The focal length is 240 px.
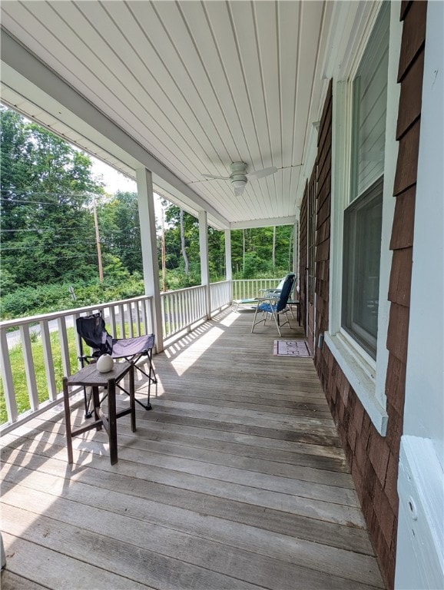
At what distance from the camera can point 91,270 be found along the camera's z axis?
12.9 metres

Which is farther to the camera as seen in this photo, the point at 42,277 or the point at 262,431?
the point at 42,277

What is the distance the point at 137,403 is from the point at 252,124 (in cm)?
315

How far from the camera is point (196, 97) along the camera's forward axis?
2.19 m

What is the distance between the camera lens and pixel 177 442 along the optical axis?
1.69 m

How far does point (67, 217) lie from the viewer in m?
12.2

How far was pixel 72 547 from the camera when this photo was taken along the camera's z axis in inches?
41.9

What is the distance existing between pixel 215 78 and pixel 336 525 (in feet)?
10.1

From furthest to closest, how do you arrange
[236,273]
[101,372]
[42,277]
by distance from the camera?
[236,273] → [42,277] → [101,372]

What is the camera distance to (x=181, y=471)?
145cm

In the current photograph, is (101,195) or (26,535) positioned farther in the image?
(101,195)

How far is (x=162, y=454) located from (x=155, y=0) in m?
2.80

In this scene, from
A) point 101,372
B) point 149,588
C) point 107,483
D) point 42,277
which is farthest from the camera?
point 42,277

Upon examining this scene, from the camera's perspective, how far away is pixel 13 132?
10.7 m

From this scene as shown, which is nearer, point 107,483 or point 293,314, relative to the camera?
point 107,483

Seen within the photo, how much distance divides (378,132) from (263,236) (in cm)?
1476

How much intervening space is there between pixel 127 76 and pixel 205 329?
4.02m

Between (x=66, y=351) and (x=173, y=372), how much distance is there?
1.16 metres

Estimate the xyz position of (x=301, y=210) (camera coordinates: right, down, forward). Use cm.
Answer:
(173, -183, 517)

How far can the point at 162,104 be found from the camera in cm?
227

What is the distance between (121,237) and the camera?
47.0ft

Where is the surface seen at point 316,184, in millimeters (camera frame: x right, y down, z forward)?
(1110, -1289, 2773)

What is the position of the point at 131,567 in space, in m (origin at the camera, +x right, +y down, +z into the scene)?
(-0.37, 1.13, 0.98)
